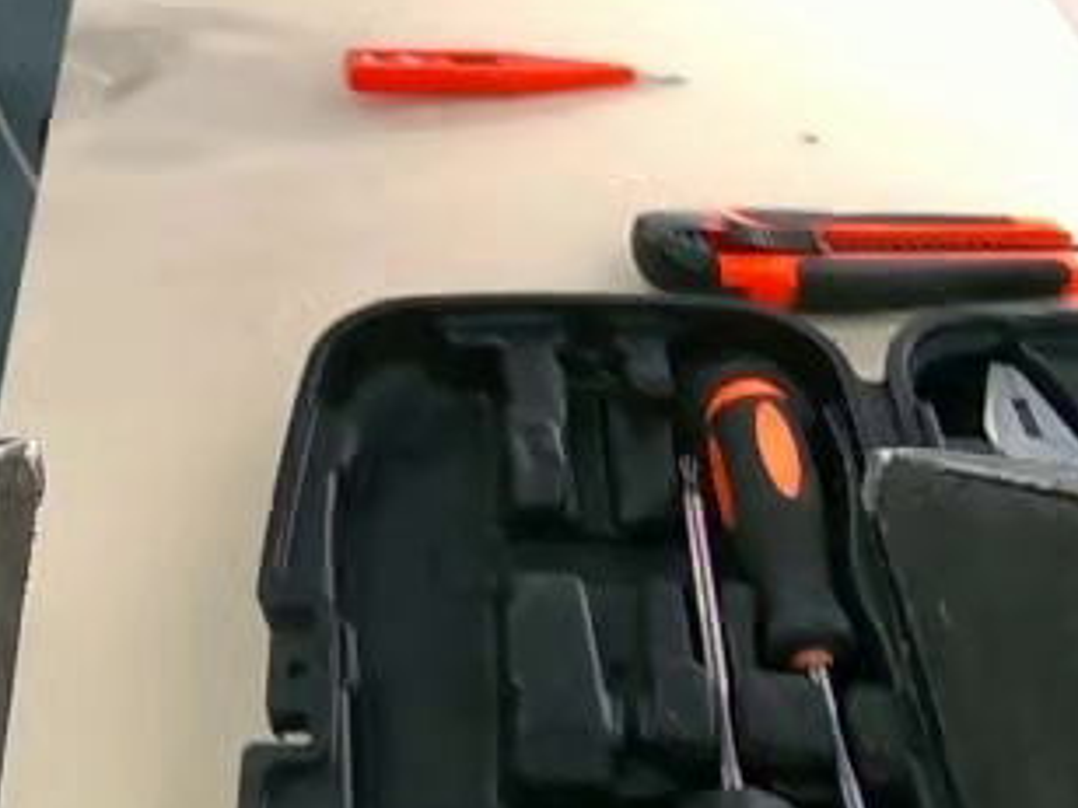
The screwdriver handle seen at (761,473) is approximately 2.3 centimeters in width.
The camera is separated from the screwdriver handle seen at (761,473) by 32.4 centimeters.
